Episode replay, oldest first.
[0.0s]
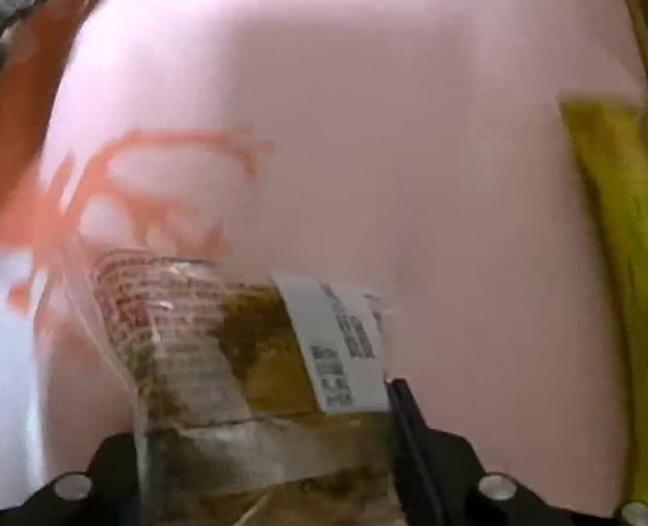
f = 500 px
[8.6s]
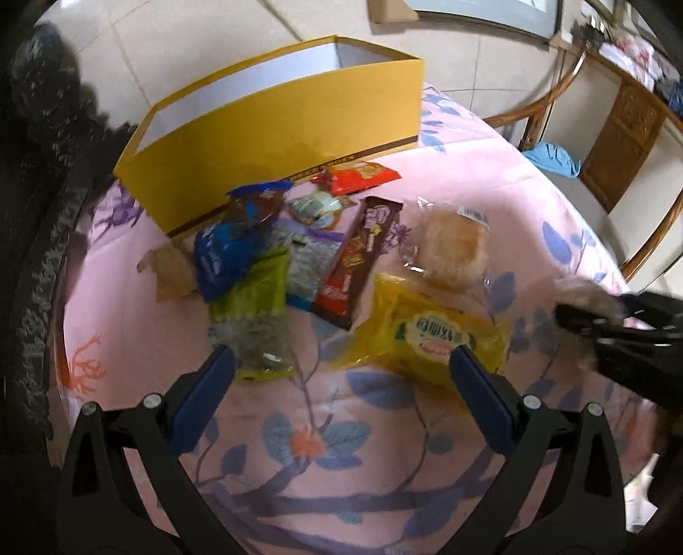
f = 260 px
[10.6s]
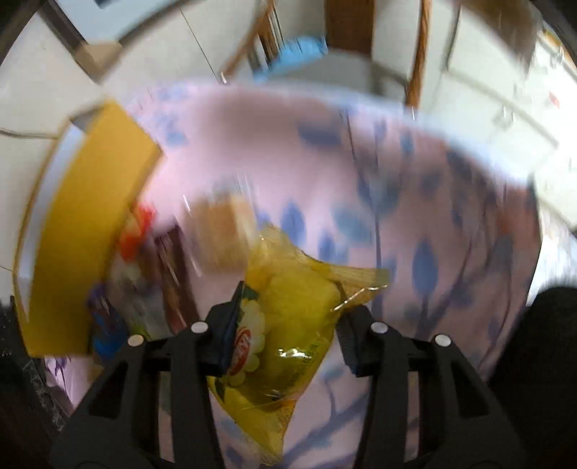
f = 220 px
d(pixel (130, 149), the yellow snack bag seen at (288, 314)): 9.8 in
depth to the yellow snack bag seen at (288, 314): 3.5 in
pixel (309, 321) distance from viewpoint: 3.4 in
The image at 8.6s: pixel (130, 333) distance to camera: 8.4 in
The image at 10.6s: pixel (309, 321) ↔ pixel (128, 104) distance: 21.8 in
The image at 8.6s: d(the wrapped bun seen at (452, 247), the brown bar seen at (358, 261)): 2.9 in
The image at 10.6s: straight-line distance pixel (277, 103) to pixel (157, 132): 7.6 in
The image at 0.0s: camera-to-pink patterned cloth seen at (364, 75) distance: 6.9 in
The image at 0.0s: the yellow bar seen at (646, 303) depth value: 4.7 in
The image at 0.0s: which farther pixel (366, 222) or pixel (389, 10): Pixel (389, 10)
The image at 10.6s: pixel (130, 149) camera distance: 7.8 in
